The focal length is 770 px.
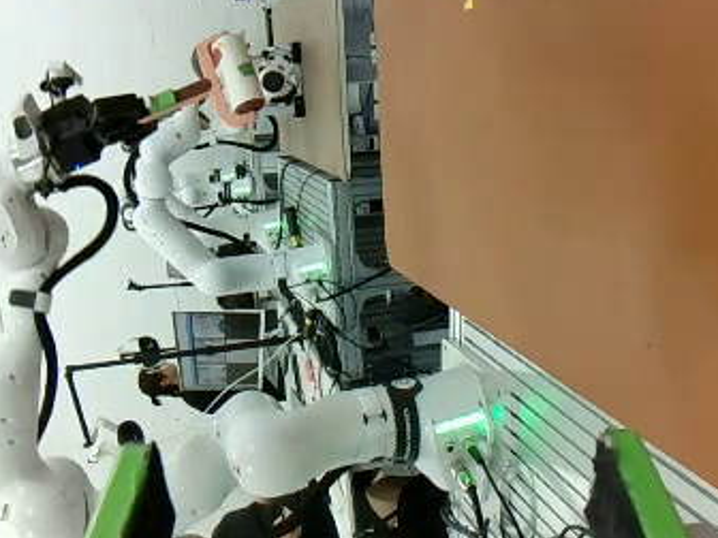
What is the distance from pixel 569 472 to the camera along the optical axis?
2.841ft

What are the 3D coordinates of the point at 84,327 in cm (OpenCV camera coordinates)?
(-129.1, 27.6, 347.9)

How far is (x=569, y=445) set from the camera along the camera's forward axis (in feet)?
2.824

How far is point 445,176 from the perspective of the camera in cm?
108.8

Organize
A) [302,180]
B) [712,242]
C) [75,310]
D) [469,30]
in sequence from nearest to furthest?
[712,242]
[469,30]
[302,180]
[75,310]

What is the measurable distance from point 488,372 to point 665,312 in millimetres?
485

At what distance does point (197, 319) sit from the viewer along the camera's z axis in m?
3.127

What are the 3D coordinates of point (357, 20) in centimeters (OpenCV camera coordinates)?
(-0.6, -67.5, 202.7)

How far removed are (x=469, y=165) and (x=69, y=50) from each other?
2.755 m

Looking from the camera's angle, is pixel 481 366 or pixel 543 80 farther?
pixel 481 366

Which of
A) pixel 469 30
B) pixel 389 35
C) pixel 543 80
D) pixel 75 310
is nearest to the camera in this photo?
pixel 543 80

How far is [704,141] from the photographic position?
52.9cm

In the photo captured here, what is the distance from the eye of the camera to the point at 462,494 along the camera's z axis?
4.041ft

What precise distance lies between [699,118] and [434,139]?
610mm

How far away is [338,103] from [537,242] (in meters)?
1.290

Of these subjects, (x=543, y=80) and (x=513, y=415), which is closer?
(x=543, y=80)

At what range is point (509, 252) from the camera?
3.043 ft

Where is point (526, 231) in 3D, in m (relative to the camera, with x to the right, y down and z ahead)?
(0.191, -0.043, 0.868)

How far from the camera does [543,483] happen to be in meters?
0.939

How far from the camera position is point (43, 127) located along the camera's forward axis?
3.040 ft

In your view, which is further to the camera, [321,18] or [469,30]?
[321,18]

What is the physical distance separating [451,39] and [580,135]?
34.2 centimetres

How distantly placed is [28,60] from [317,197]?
5.544 ft
